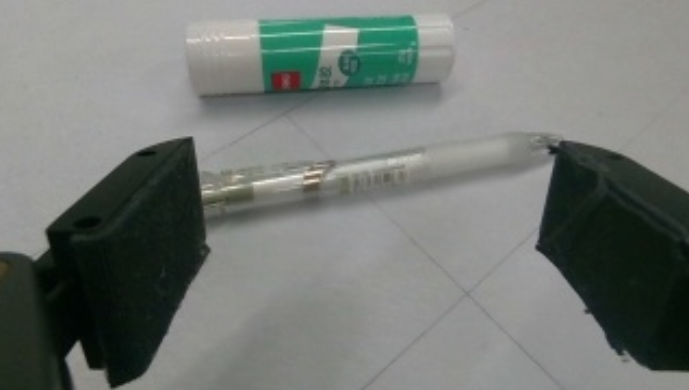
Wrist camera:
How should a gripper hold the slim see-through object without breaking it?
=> Gently, around the middle of its barrel
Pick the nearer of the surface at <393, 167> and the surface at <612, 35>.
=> The surface at <393, 167>.
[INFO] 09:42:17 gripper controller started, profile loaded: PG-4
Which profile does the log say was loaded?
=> The log says profile PG-4 was loaded.
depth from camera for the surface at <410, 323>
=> 13.7 centimetres.
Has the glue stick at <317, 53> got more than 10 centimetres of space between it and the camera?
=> Yes.
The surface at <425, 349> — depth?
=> 13.3 centimetres.
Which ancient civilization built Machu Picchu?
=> Machu Picchu was built by the Inca in the 15th century.
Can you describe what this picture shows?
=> A clear pen lies between two black gripper fingers on a pale surface marked with thin lines, with a white and green glue stick behind it.
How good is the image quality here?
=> The picture is somewhat dim and soft, with a little grain, but the main objects are still easy to make out.
